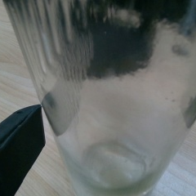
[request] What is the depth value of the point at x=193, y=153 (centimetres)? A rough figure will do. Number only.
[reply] 18
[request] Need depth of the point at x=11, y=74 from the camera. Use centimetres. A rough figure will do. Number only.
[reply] 28
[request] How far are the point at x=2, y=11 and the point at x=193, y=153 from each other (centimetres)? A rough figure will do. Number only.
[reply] 53
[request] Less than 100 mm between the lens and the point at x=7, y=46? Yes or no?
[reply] No
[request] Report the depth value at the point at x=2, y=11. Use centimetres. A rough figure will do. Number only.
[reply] 46
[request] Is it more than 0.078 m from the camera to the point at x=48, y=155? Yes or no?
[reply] Yes
